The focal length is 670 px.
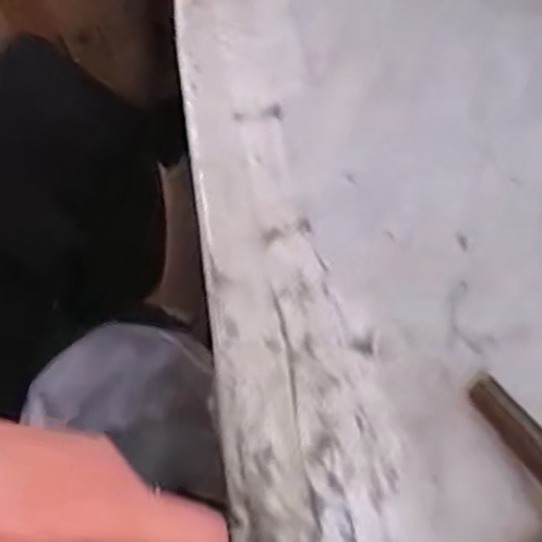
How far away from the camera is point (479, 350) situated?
0.29 meters

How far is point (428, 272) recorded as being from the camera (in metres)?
0.31

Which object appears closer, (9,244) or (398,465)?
(398,465)

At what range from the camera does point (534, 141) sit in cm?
33.6

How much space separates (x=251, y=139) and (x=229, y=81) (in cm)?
5.0

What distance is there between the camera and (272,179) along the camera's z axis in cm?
33.2

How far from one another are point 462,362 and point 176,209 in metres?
0.28

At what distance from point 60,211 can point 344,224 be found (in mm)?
249

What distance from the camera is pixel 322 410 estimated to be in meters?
0.27

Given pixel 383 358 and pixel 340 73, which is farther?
pixel 340 73

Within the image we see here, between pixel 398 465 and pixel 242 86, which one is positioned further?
pixel 242 86

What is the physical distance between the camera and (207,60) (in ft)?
1.25

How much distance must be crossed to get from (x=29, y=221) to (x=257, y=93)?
21.2 cm

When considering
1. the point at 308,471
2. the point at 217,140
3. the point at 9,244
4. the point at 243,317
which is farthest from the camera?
the point at 9,244

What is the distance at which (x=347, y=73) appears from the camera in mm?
365

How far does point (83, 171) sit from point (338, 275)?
245 millimetres

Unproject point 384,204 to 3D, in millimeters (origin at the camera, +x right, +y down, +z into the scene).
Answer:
(55, -33, 325)

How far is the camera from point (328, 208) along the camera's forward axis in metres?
0.32

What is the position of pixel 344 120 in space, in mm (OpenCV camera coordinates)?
(39, -79, 346)

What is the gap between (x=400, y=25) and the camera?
14.91 inches

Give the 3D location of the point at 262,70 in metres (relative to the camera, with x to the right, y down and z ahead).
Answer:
(-0.005, -0.114, 0.369)

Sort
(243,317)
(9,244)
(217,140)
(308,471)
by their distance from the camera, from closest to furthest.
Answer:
(308,471) < (243,317) < (217,140) < (9,244)
